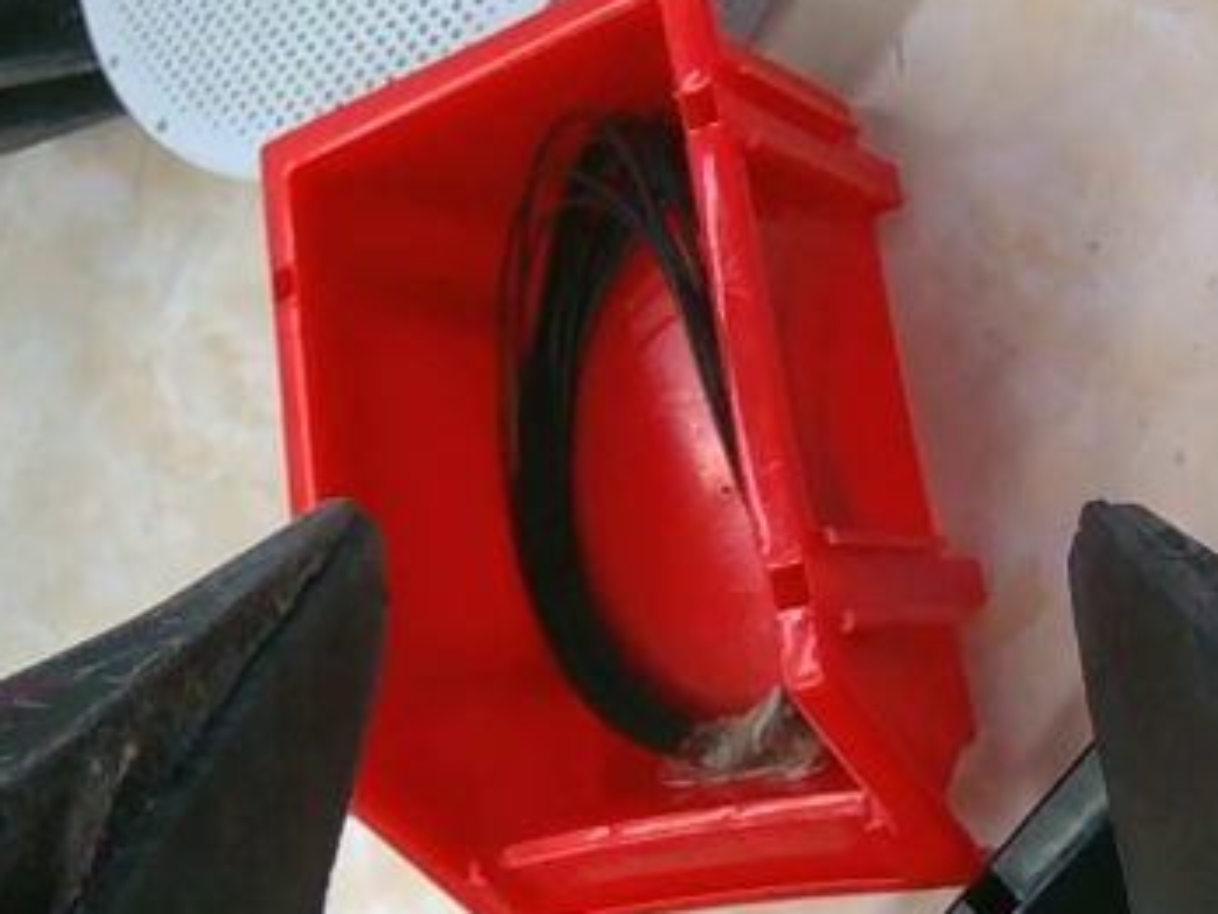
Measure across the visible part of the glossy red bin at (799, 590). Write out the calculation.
Actual size ≈ 18.3 cm
Edges: (530, 21), (710, 903)
Size in pixels = √((710 - 530)² + (903 - 21)²) = 900 px
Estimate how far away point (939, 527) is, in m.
0.327
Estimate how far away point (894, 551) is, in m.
0.282
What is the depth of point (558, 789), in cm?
34.0
